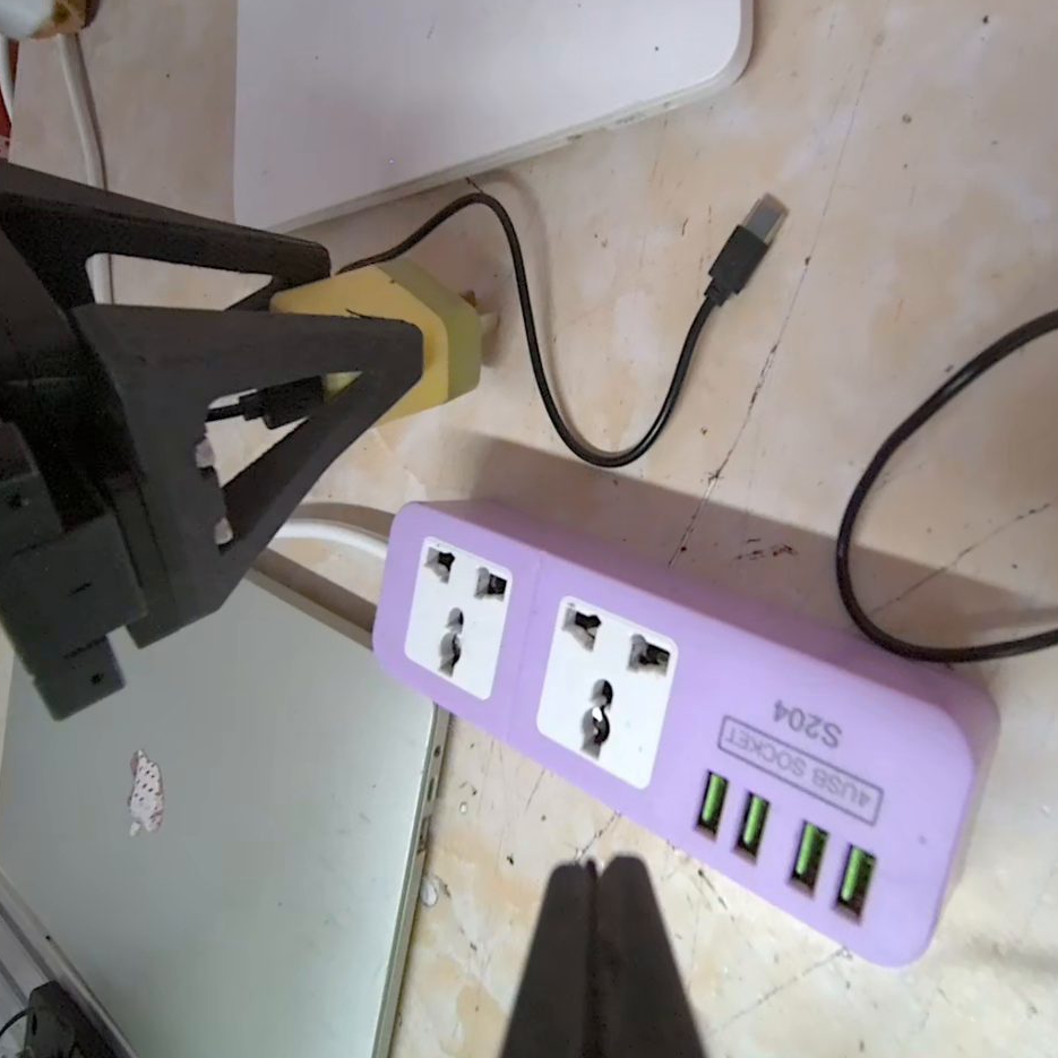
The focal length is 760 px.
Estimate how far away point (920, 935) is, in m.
0.141
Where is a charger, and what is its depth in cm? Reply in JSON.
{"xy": [799, 753], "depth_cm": 15.4}
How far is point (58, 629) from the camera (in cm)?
13.7
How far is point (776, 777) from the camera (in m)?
0.157
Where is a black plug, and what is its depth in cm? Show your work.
Position in the image: (738, 258)
Edges: (711, 302), (777, 199)
Apparent span = √((777 − 711)² + (302 − 199)²) = 122 px
Actual span ≈ 2.9 cm
Distance from the camera = focal length × actual span ÷ apparent span = 760 × 2.9 ÷ 122 = 18.1 cm
